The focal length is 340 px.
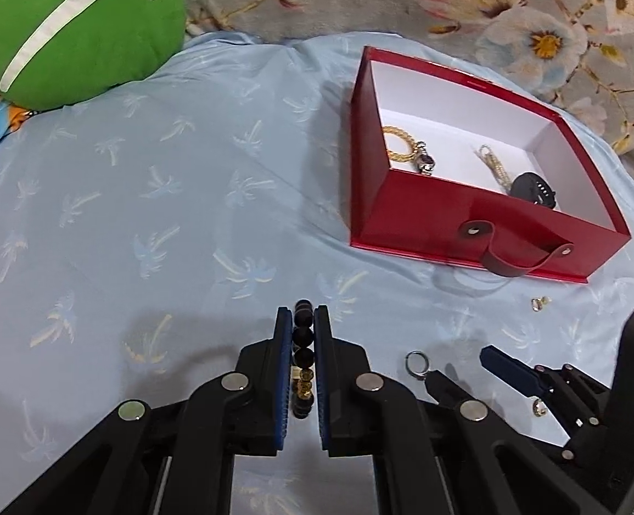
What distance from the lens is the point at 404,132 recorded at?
1.318ft

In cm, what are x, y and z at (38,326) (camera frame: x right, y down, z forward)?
(-21.8, 6.1, 19.6)

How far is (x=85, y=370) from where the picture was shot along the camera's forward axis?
0.627ft

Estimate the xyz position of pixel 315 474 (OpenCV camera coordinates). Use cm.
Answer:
(0.1, 14.3, 18.9)

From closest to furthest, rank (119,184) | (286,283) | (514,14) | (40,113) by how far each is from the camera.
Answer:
(286,283)
(119,184)
(40,113)
(514,14)

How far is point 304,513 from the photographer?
172mm

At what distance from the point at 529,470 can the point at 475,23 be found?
60.5 cm

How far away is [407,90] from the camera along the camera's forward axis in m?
0.41

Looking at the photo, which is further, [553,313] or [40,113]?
[40,113]

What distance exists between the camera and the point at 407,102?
0.42 metres

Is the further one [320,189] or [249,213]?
[320,189]

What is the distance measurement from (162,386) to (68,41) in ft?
1.48

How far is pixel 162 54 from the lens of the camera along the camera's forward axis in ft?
1.41

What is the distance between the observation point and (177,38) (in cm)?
44.2

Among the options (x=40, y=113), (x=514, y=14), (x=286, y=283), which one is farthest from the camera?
(x=514, y=14)

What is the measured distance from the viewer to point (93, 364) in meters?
0.20

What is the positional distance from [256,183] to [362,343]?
18.0 cm

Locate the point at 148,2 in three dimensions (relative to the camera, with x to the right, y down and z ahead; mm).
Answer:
(-255, -384, 357)

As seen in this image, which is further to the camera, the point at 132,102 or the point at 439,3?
the point at 439,3

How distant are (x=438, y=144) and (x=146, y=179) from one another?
14.18 inches

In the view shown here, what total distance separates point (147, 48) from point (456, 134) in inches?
19.34

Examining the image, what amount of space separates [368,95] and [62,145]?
0.36 m

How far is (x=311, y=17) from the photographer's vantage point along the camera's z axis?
1.489ft
